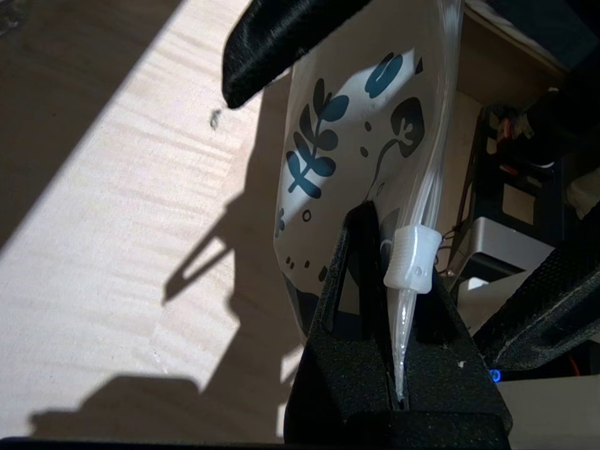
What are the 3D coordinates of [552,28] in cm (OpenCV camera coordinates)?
(77.3, -60.3, 117.0)

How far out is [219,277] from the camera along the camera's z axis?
0.766ft

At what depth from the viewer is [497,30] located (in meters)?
1.23

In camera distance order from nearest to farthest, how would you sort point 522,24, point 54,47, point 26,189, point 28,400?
1. point 28,400
2. point 26,189
3. point 54,47
4. point 522,24

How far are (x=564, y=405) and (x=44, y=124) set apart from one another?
39.2 centimetres

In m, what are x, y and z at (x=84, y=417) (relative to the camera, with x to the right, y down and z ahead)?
(-0.096, 0.086, 0.189)

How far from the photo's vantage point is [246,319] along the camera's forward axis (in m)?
0.23

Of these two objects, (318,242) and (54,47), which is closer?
(318,242)

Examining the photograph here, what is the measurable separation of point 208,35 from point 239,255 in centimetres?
16.2

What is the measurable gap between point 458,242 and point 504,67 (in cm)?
107.9

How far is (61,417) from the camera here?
18.6cm

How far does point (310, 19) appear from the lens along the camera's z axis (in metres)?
0.08

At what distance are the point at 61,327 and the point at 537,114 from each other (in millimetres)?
578

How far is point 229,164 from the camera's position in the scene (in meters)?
0.26

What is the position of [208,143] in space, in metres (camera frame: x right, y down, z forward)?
(-0.057, -0.051, 0.263)

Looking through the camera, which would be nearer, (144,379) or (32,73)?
(144,379)

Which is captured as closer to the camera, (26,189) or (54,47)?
(26,189)

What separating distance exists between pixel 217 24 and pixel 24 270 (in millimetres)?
203

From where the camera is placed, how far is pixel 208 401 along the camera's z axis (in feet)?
0.68

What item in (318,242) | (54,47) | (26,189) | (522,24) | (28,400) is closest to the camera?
(318,242)

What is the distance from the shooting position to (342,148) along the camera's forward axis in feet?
0.45

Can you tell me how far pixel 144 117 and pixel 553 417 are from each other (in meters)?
0.36

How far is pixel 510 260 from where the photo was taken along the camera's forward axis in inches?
19.28
